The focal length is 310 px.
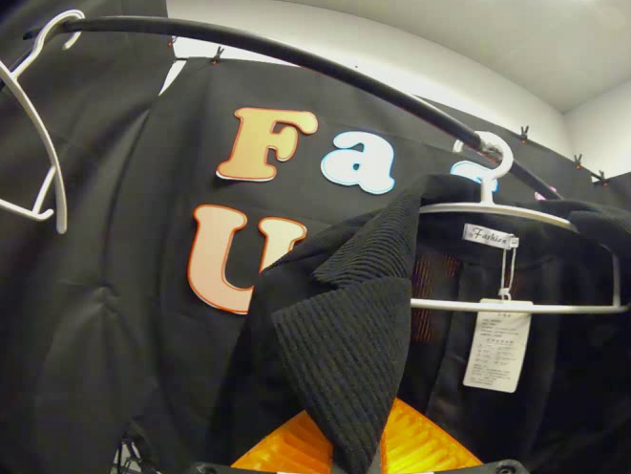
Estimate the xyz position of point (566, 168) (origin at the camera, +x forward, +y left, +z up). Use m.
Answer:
(0.889, -0.987, 0.330)

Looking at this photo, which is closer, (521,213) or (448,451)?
(448,451)

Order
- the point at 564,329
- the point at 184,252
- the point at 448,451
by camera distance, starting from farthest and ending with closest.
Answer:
the point at 184,252 → the point at 564,329 → the point at 448,451

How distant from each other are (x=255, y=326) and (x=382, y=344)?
6.24 inches

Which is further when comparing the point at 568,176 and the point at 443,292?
the point at 568,176

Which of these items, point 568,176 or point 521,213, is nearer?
point 521,213

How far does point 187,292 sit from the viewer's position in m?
0.805

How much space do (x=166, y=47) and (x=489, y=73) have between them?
2.044 metres

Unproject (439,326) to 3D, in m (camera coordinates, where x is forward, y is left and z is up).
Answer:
(0.230, -0.102, -0.085)

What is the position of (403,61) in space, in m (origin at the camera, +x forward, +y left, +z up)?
(1.543, -0.495, 1.240)

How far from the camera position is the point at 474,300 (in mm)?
225

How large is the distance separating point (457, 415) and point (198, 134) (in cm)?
105.6

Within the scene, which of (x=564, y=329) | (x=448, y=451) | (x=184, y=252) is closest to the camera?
(x=448, y=451)

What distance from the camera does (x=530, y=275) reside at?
0.696 feet

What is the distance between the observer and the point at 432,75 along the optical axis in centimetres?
155.6

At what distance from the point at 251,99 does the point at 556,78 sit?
2218 millimetres

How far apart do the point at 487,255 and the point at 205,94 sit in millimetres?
1100

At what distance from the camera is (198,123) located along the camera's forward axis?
0.935 metres

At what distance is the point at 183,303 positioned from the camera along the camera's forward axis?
0.800 metres

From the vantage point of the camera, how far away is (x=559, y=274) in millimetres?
199

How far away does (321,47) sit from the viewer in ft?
4.793

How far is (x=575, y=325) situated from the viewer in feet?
0.565

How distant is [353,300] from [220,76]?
3.888ft
